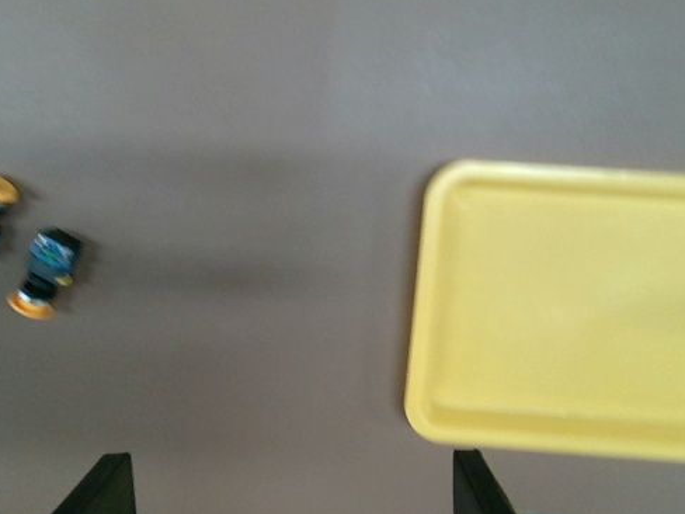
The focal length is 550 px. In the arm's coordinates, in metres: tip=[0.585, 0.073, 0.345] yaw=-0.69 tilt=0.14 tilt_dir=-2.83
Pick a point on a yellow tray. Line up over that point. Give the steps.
Yellow tray: pixel (597, 304)
Spot straight below the gripper: (344, 240)
Error right in the image ≈ 0.236 m
Error up in the image ≈ -0.060 m
Image right, in the arm's axes = (cos(yaw), sin(yaw)) = (cos(-0.69), sin(-0.69)) = (0.771, -0.637)
Image up, in the arm's axes = (-sin(yaw), cos(yaw)) = (0.637, 0.771)
Move = error right * image right + error up * image up = 0.236 * (0.771, -0.637) + (-0.060) * (0.637, 0.771) = (0.144, -0.197) m
Goal = tip + move = (0.585, 0.073) + (0.144, -0.197) = (0.729, -0.124) m
Length of the move = sqrt(0.144^2 + (-0.197)^2) = 0.244 m
Lined up to begin with (within 0.02 m)? 0.244 >= 0.02, so no
